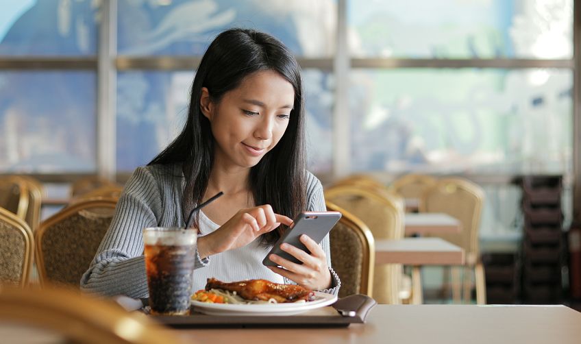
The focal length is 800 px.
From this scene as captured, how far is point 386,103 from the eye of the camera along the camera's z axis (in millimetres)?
6762

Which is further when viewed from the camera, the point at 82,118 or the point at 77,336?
the point at 82,118

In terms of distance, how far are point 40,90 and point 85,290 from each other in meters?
5.69

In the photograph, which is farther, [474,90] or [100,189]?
[474,90]

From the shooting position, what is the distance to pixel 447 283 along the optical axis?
256 inches

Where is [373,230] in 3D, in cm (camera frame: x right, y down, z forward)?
(32, 22, 306)

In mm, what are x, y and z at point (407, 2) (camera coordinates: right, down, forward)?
(991, -1438, 6754)

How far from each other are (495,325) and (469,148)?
566 centimetres

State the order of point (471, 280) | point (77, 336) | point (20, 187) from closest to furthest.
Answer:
point (77, 336)
point (20, 187)
point (471, 280)

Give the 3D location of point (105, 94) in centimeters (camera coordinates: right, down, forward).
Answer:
(-156, -65, 675)

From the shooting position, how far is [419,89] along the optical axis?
675cm

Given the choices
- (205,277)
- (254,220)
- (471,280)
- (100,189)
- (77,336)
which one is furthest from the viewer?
(471,280)

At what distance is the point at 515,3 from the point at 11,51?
4.29 metres

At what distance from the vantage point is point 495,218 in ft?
21.7

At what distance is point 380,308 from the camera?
135cm

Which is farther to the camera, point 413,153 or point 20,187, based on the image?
point 413,153

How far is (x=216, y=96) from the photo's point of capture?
178 cm

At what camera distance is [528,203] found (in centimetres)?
628

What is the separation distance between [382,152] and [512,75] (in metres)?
1.26

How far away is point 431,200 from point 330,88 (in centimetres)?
178

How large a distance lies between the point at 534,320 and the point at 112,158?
5.93 metres

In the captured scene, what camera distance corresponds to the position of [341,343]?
3.40 feet

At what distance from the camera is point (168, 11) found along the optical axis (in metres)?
6.76
